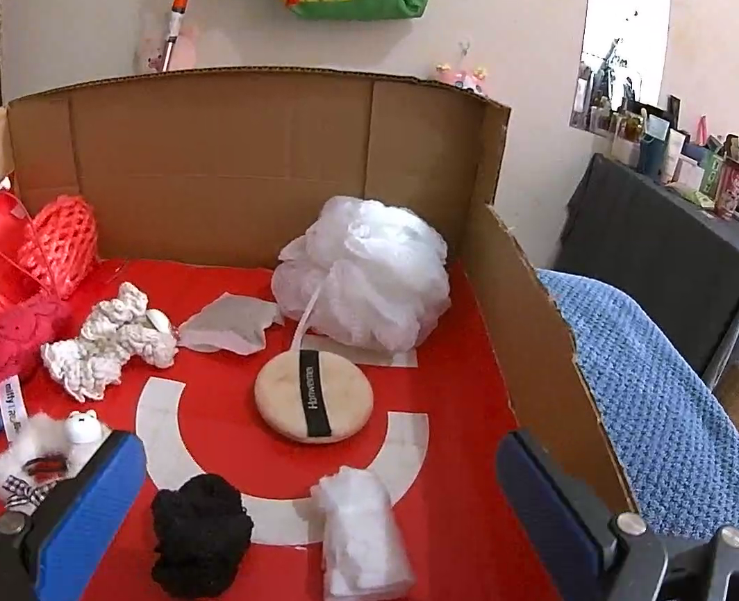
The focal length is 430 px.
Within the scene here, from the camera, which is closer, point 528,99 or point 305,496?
point 305,496

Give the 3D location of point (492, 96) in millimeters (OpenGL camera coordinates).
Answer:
(324, 516, -970)

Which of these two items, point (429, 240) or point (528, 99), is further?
point (528, 99)

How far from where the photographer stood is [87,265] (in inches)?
9.55

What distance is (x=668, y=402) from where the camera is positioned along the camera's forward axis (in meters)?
0.223

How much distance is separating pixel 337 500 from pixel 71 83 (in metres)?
1.326

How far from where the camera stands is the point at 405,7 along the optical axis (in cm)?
76.9

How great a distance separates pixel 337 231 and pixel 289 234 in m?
0.069

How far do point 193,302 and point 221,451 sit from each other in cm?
11.5

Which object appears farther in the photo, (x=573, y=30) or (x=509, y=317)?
(x=573, y=30)

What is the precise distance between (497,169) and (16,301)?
1.037ft

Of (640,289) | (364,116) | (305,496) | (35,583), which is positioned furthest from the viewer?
(640,289)

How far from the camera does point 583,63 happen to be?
90.7cm

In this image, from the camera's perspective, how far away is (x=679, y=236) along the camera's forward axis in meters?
0.679

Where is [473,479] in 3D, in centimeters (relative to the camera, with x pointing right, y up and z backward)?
(4.4, -7.3, -16.1)

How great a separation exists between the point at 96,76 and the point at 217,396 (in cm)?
118.6

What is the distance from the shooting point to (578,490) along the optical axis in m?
0.077

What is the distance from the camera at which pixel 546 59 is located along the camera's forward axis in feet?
2.983

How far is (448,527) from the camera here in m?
0.144

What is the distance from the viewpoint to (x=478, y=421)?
180 millimetres

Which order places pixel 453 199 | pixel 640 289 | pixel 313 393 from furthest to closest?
pixel 640 289 → pixel 453 199 → pixel 313 393

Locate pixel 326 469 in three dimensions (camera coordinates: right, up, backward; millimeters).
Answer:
(-17, -68, -163)

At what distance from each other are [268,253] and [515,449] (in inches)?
8.77
